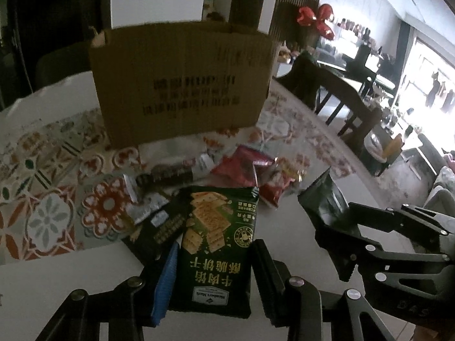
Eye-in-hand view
Q: If a fog effect that thickens with distance were added to this image, which of the black packet near (153,237) or the green cracker packet near (214,262) would stay more clearly visible?
(A) the black packet (B) the green cracker packet
A: B
Q: Would the green cracker packet near (214,262) need a longer hook than the black packet near (153,237) to pull it in to the camera?
(A) no (B) yes
A: A
